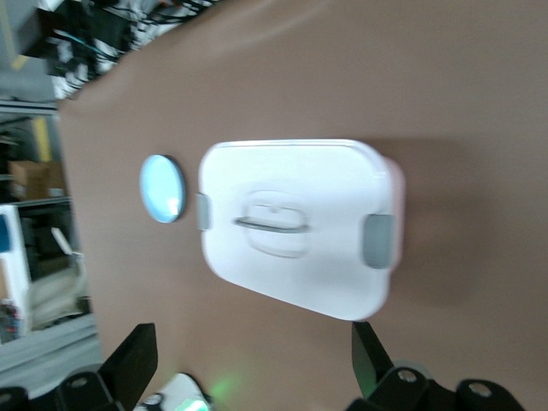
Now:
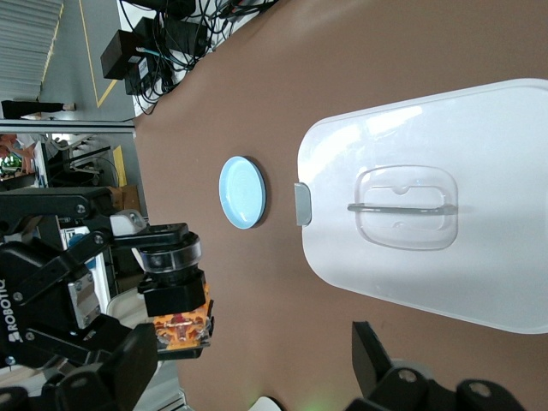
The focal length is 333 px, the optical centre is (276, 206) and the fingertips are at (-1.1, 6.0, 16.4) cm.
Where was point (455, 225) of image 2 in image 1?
[309, 240]
